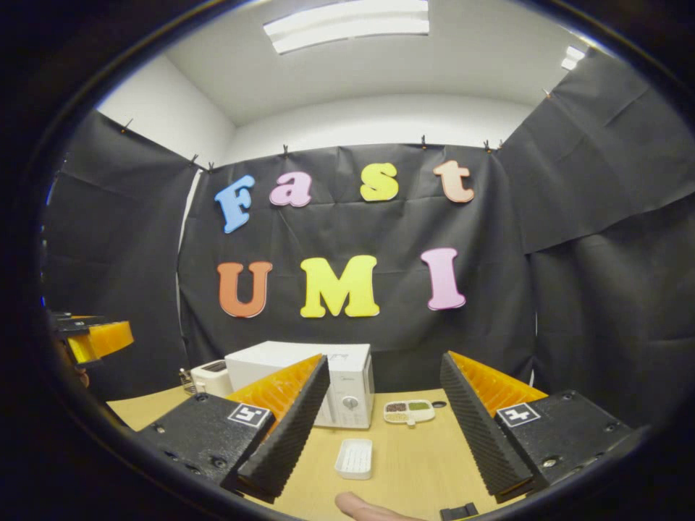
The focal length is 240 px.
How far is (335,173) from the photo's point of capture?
1190mm

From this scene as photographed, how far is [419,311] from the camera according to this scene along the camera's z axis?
37.18 inches

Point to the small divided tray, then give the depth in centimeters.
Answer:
[409,411], 58.2 centimeters

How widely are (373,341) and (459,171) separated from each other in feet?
3.607

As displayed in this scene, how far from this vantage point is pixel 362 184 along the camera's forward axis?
115.6 cm

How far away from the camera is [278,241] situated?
1.145 m

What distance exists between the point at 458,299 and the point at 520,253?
0.427 meters

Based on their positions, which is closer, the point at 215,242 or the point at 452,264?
the point at 452,264

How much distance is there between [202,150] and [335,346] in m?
2.192

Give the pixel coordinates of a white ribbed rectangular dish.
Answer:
(354,458)

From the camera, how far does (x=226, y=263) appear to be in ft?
3.757

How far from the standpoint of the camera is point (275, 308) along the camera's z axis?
1065 millimetres

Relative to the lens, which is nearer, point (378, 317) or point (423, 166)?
point (378, 317)

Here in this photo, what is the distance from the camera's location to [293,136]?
168.6 cm

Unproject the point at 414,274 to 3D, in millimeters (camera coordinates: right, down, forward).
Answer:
(297, 71, 992)

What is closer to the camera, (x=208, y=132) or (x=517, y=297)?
(x=517, y=297)

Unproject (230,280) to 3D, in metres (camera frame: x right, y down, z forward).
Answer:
(-0.628, 0.115, 1.118)

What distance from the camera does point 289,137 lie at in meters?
1.690

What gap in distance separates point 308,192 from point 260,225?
328 millimetres
